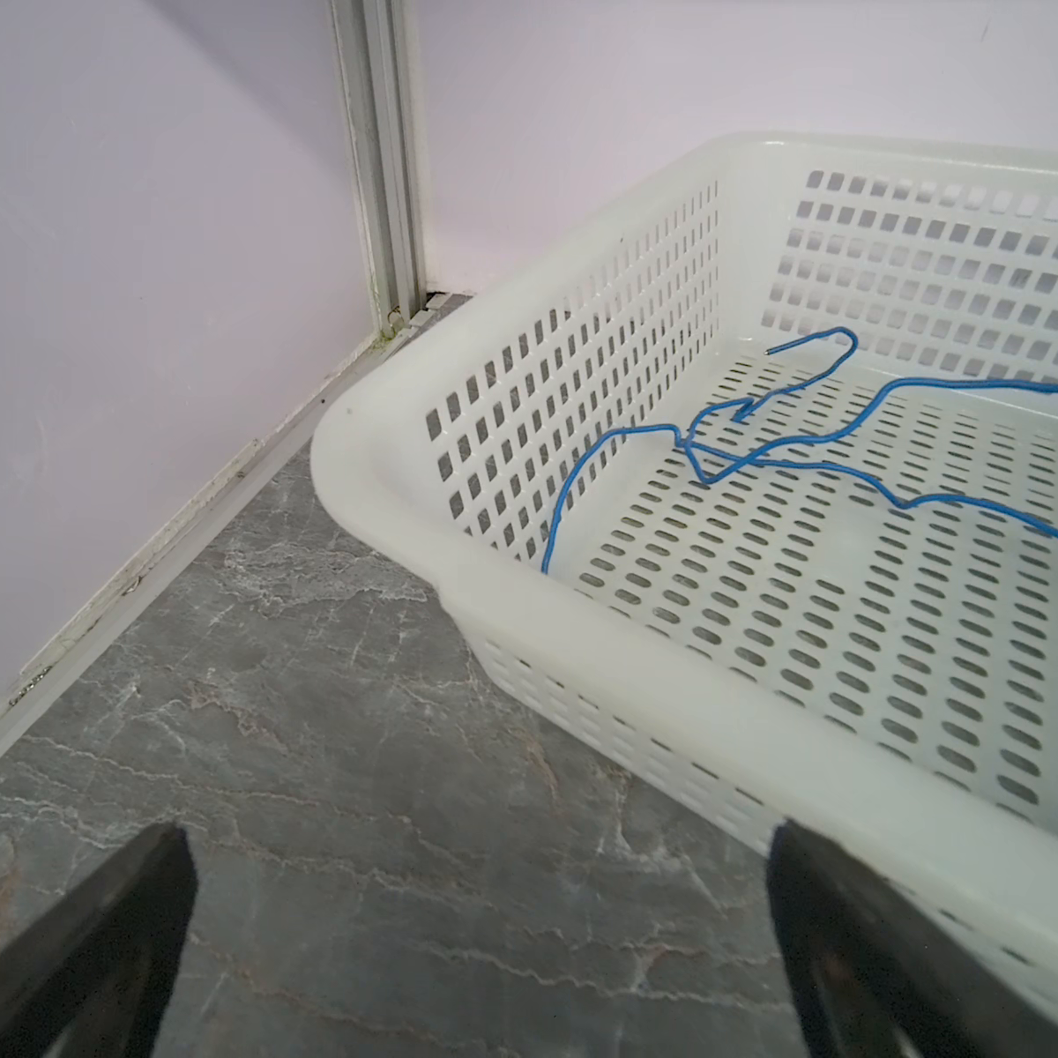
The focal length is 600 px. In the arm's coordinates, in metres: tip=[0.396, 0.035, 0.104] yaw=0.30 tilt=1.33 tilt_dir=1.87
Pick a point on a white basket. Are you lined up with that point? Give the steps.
White basket: at (754, 619)
Where the gripper would land if lowered straight down: (475, 1019)
Gap right in the picture: about 0.108 m
Gap up in the picture: about 0.107 m
Picture right, in the arm's axes = (cos(yaw), sin(yaw)) = (cos(0.30), sin(0.30)) = (0.955, 0.296)
Picture up, in the arm's axes = (-sin(yaw), cos(yaw)) = (-0.296, 0.955)
Move = gap right * picture right + gap up * picture up = 0.108 * (0.955, 0.296) + 0.107 * (-0.296, 0.955) = (0.071, 0.134) m
New position = tip + move = (0.396, 0.035) + (0.071, 0.134) = (0.467, 0.169) m
Length of the move = sqrt(0.071^2 + 0.134^2) = 0.152 m
Lined up (within 0.02 m)? 0.152 >= 0.02, so no
